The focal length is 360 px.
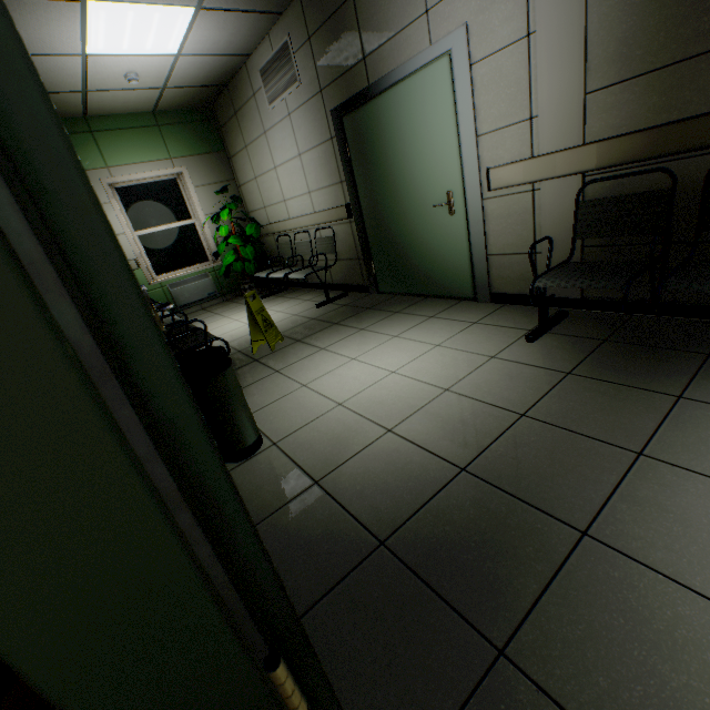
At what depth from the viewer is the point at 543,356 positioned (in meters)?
2.34

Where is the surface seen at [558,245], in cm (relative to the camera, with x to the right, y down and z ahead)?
(159, -85, 277)

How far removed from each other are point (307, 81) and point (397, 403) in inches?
163

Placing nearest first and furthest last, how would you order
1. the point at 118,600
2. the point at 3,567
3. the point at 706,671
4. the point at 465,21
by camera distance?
1. the point at 3,567
2. the point at 118,600
3. the point at 706,671
4. the point at 465,21

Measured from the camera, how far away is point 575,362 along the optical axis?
2.19 metres

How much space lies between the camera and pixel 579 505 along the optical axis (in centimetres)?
132

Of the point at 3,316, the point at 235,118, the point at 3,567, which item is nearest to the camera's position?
the point at 3,316

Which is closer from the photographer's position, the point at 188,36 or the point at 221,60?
the point at 188,36

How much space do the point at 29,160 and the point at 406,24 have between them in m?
3.76

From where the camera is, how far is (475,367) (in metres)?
2.41

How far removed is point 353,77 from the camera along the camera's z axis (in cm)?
367

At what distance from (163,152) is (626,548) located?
7665 mm

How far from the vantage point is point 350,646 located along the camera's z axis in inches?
42.4

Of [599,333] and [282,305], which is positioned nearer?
[599,333]

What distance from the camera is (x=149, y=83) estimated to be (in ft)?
16.0

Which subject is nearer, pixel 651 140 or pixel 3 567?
pixel 3 567

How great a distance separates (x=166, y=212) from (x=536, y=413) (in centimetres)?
696

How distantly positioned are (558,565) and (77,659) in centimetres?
126

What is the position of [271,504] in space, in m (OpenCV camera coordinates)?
(-0.40, 0.71, 1.70)

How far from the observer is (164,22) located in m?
3.66

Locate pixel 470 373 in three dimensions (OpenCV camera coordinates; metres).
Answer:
(0.77, 0.12, 2.36)

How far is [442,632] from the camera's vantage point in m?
1.05

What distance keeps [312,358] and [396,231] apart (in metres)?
1.87
